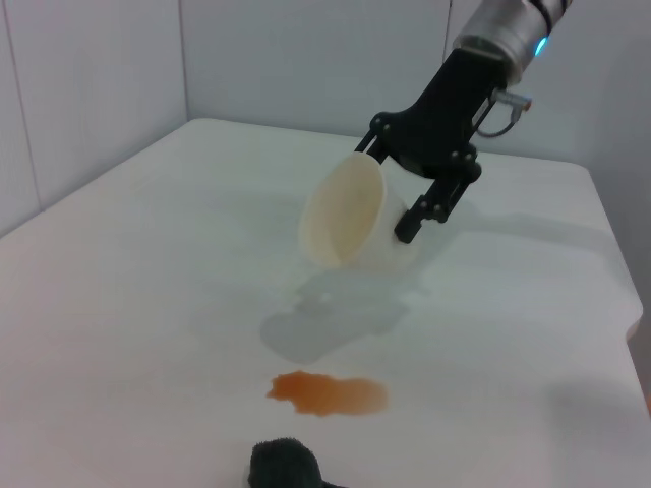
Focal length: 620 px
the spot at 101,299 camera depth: 51.2 cm
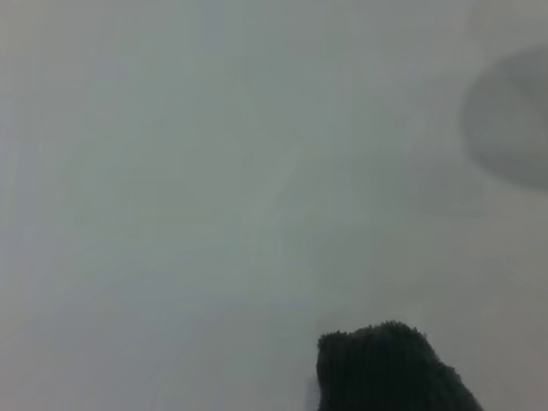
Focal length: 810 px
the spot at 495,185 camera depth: 28.5 cm
